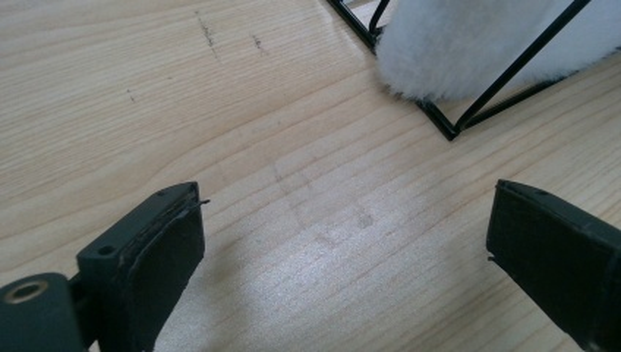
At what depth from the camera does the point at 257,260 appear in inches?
4.45

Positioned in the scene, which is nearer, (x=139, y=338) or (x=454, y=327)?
(x=139, y=338)

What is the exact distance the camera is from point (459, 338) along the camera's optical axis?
0.10m

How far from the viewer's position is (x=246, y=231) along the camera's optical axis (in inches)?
4.64

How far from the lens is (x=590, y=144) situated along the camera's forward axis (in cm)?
12.9

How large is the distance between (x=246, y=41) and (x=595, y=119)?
0.529ft

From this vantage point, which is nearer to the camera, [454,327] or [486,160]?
[454,327]

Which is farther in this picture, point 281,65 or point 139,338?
point 281,65

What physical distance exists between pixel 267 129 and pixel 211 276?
0.06 meters

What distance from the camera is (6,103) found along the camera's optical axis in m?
0.14

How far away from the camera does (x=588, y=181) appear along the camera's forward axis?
0.12m

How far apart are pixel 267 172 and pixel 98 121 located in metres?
0.08

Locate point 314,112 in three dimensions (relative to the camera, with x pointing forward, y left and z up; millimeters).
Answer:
(140, -1, 28)

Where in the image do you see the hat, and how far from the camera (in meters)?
(469, 44), 0.110 meters

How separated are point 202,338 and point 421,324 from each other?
7.1cm

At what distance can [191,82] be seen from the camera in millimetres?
149

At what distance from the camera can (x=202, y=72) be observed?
0.15 m

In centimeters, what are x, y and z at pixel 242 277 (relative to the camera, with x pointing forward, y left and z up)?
(11.0, 2.4, -3.5)
